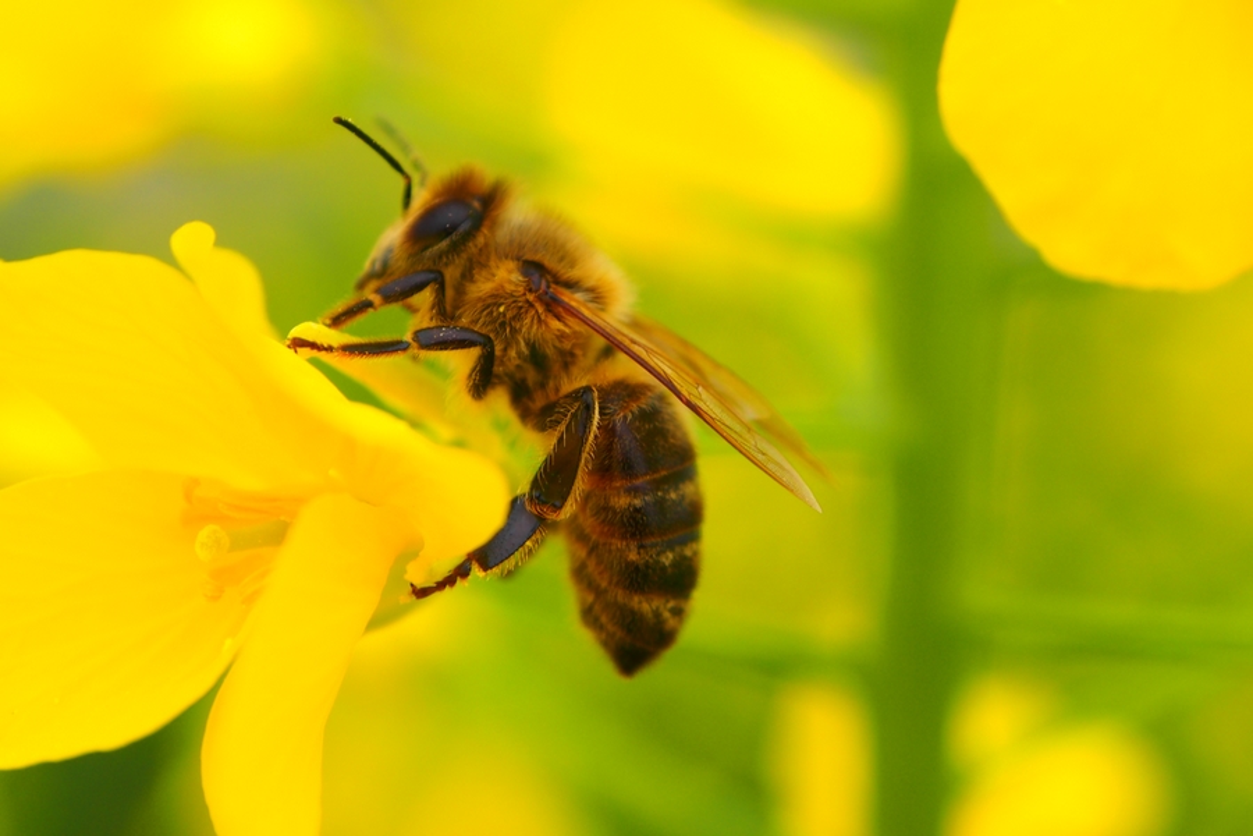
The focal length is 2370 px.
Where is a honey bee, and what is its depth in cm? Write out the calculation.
Pixel: (568, 397)
Edges: (339, 117), (694, 585)
Apparent size = √((694 − 339)² + (585 − 117)²) = 587 px
Actual size ≈ 1.4 cm
Distance = focal length × actual size / apparent size = 2370 × 1.4 / 587 = 5.7 cm
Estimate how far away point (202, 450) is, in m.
0.050
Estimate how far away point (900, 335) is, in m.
0.065
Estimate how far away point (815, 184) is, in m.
0.077
